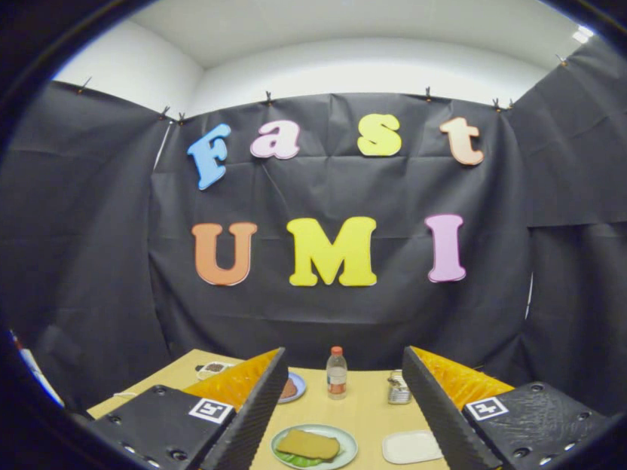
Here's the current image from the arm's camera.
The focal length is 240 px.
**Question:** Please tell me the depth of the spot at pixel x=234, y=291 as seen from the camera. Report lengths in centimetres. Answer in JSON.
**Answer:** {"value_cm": 99.9}

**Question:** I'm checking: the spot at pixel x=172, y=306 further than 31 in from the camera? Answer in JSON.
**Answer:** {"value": true}

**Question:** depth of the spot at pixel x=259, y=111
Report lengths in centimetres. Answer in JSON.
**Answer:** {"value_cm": 109.2}

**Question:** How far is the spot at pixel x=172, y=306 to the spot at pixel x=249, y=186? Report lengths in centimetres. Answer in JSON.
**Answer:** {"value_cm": 77.1}

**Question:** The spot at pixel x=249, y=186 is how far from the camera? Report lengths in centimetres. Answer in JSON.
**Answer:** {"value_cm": 105.0}

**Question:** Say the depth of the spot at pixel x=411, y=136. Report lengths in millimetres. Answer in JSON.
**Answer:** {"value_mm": 940}

